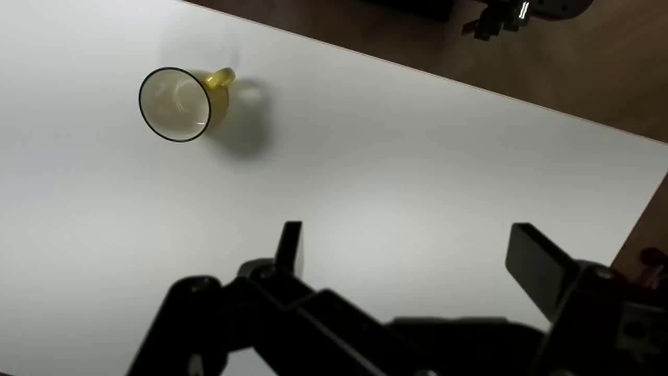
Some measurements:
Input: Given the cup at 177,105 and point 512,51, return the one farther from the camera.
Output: point 512,51
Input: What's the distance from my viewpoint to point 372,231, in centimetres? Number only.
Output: 64.4
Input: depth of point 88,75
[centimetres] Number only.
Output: 59.2
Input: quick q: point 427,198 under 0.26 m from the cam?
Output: no
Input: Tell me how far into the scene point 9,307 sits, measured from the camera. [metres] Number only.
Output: 0.756
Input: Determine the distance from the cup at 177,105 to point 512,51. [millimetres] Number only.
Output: 1075
